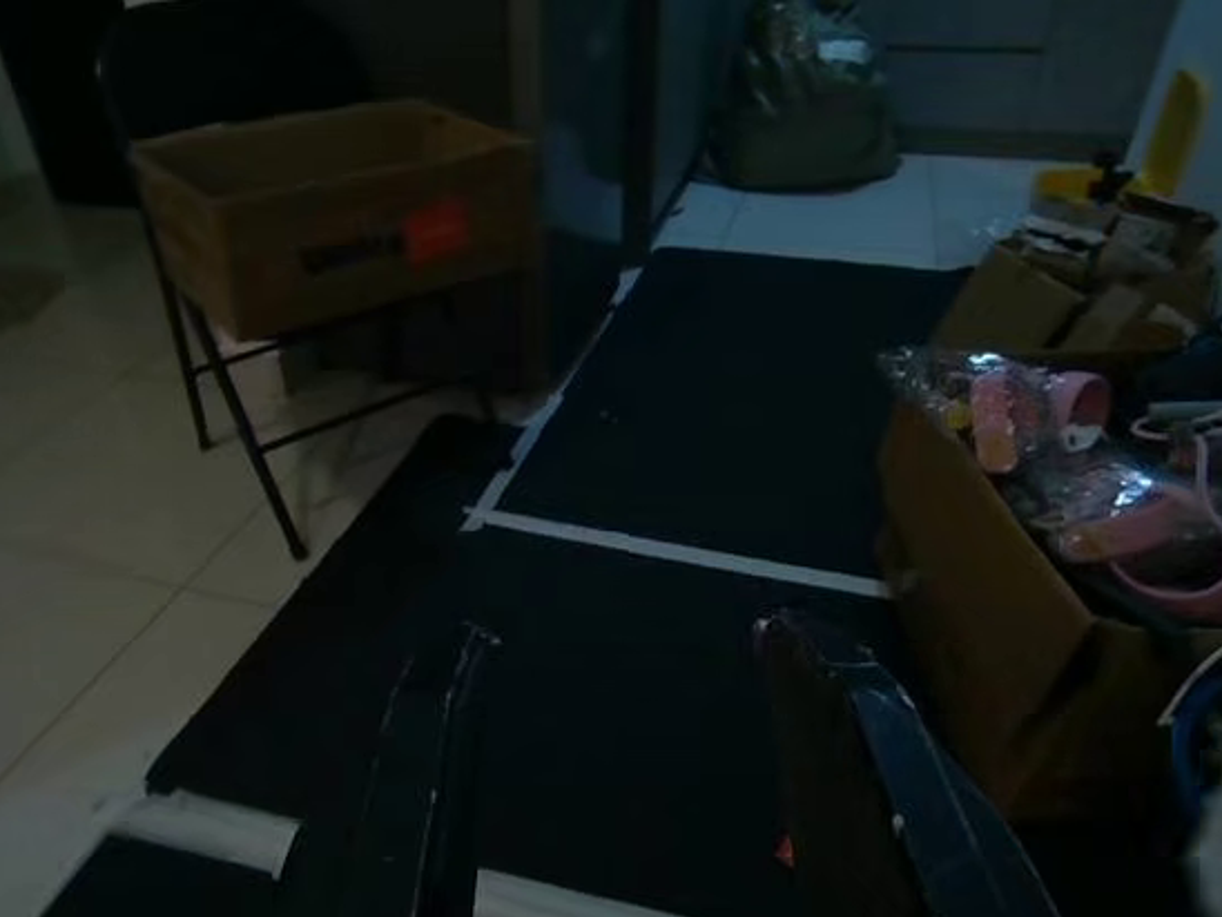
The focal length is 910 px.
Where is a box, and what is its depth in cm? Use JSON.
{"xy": [317, 217], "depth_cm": 107.5}
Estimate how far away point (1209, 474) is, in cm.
87.6
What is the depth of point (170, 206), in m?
1.11
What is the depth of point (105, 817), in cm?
104.2
